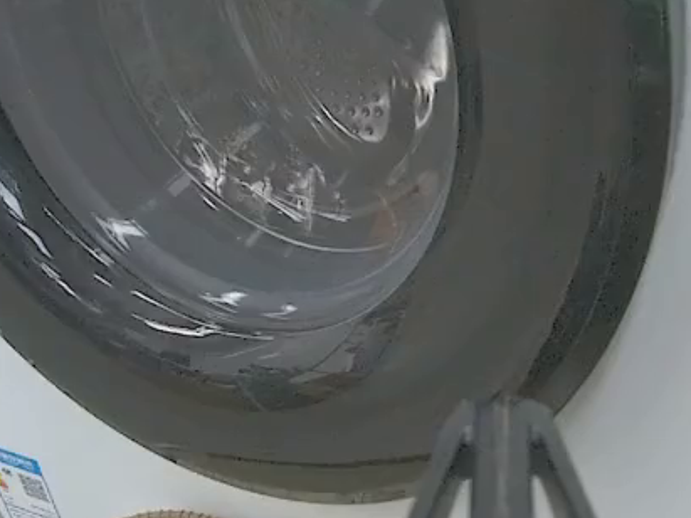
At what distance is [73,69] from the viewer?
1.779 feet

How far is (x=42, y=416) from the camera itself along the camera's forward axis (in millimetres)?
668

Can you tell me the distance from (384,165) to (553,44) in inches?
6.14

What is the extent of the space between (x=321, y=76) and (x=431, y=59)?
7.2cm

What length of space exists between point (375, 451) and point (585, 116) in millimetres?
226

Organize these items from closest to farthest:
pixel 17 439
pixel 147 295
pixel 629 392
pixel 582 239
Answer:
pixel 582 239, pixel 629 392, pixel 147 295, pixel 17 439

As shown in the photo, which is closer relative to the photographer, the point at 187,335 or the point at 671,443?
the point at 671,443

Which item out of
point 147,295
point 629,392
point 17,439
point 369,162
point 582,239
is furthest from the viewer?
point 17,439

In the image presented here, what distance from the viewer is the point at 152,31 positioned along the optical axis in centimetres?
51.0

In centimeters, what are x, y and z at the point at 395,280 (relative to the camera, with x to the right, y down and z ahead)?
(2.7, 1.2, 44.8)

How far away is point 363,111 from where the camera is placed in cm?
45.5

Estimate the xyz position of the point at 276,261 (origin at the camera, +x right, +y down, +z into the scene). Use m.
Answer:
(-0.041, 0.003, 0.523)

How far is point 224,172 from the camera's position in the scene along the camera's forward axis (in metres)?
0.53

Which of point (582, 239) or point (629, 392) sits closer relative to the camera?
point (582, 239)

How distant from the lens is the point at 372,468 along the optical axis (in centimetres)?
46.0

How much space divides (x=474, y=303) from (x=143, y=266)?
248 mm

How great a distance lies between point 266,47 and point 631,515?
32.6 cm

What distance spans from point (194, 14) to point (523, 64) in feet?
0.74

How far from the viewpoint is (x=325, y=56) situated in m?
0.46

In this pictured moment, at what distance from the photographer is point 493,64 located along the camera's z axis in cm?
34.0

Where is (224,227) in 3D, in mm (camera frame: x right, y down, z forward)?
(-74, -18, 542)

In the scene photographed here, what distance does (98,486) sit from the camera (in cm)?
67.9

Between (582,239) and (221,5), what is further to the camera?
(221,5)
